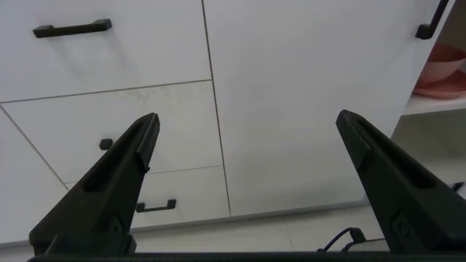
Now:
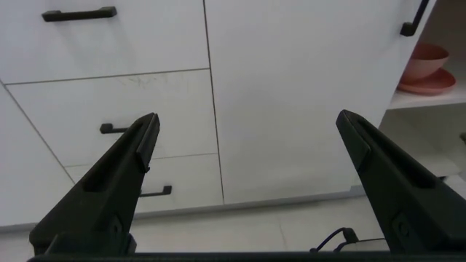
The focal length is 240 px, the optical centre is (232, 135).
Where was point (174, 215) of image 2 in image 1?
[179, 227]
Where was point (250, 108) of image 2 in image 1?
[256, 119]
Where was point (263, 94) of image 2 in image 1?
[269, 105]
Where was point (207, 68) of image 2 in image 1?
[209, 79]
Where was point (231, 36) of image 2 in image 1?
[233, 45]
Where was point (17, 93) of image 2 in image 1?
[12, 111]
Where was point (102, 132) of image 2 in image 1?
[101, 148]
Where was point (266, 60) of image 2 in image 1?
[272, 69]
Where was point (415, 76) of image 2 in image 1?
[431, 79]
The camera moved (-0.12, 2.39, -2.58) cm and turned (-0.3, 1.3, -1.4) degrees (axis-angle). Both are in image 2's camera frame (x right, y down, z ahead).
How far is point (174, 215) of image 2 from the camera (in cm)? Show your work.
In image 1: (179, 227)
Lens distortion: small
Without the rotation = (179, 227) rotated by (0.3, -1.3, 1.4) degrees = (171, 225)
Shift in y = 225 - 215 = 10 px
Pixels from centre = 225 - 135 = 90 px
Depth = (focal length × move down - pixels from centre × move ahead) / shift = (240 × 2.39 - 90 × (-2.58)) / 10 = (573.6 - (-232.2)) / 10 = 805.8 / 10 = 80.6 cm
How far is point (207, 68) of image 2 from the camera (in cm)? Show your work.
In image 1: (209, 79)
Lens distortion: small
Without the rotation = (209, 79) rotated by (0.3, -1.3, 1.4) degrees = (205, 77)
Shift in y = 77 - 68 = 9 px, too small to triangulate
Estimated depth ≈ 44.7 cm
